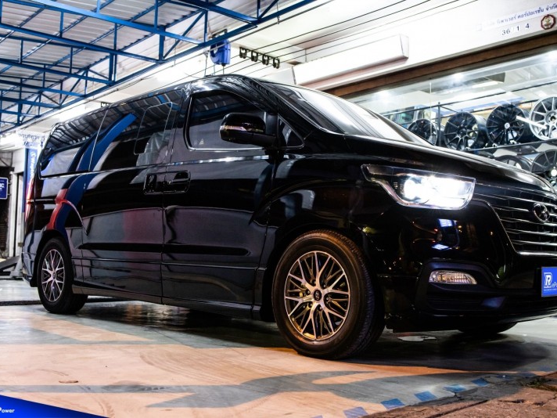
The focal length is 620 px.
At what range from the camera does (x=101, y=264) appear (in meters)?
4.80

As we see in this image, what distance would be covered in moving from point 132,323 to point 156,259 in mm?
985

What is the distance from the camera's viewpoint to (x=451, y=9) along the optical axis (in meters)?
9.23

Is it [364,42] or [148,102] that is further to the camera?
[364,42]

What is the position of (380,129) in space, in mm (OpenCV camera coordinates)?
(675, -525, 4104)

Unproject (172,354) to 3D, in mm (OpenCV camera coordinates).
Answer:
(-590, 812, 3466)

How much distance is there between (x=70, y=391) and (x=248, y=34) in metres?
9.85

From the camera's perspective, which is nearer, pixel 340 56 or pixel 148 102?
pixel 148 102

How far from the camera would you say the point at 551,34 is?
7.81m

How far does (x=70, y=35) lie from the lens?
1370 cm

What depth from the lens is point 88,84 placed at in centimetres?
1759

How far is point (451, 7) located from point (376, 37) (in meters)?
1.52

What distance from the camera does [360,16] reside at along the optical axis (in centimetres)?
1040

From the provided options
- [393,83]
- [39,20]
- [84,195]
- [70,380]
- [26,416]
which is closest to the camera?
[26,416]

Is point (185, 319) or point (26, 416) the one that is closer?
point (26, 416)

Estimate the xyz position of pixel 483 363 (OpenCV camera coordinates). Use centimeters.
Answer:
(113, 85, 343)

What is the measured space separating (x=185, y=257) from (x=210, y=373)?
3.93 feet

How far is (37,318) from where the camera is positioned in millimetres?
5178

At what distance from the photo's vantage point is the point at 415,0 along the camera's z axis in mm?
9521

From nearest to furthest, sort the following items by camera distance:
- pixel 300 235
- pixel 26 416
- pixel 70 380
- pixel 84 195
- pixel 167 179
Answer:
pixel 26 416
pixel 70 380
pixel 300 235
pixel 167 179
pixel 84 195

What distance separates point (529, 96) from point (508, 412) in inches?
349

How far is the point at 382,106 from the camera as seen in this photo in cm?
1126

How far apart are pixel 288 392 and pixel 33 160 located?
17539 millimetres
